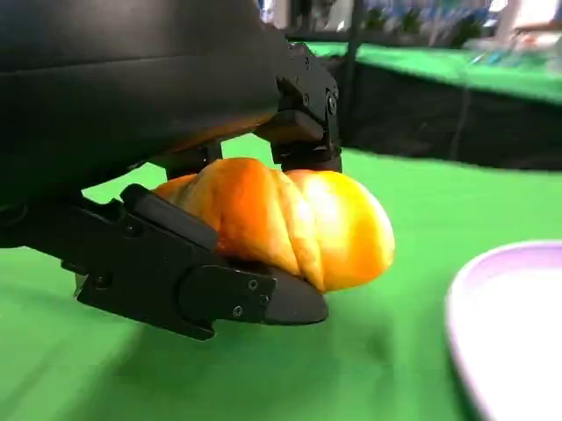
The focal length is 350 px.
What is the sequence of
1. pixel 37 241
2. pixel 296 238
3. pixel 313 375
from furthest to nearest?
pixel 313 375 → pixel 296 238 → pixel 37 241

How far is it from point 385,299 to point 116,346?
0.144 metres

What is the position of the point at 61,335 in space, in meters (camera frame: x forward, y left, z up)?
(0.165, 0.108, -0.060)

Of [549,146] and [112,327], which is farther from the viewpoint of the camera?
[549,146]

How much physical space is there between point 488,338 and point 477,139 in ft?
2.251

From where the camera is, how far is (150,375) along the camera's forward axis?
5.79 inches

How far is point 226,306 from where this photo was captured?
0.090m

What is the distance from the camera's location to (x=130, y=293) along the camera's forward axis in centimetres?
8.0

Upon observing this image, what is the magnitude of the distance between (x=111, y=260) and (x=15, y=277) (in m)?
0.176

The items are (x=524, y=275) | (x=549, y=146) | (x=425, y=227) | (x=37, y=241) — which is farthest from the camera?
(x=549, y=146)

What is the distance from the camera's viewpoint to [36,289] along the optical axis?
0.634ft

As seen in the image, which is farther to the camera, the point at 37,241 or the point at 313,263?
the point at 313,263

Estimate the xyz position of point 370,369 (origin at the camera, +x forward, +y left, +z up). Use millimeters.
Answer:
(156, -38, -72)

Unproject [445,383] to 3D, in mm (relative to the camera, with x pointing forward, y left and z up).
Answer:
(151, -70, -76)

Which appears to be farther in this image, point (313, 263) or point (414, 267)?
point (414, 267)

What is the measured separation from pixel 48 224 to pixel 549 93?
2.732 feet

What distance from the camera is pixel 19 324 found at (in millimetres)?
170

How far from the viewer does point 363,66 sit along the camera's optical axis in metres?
0.745

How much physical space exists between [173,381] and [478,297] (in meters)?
0.161

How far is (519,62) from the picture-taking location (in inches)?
27.62

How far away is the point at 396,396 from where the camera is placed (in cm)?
14.4

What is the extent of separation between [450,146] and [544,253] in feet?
2.021

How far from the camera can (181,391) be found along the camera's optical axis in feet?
0.464
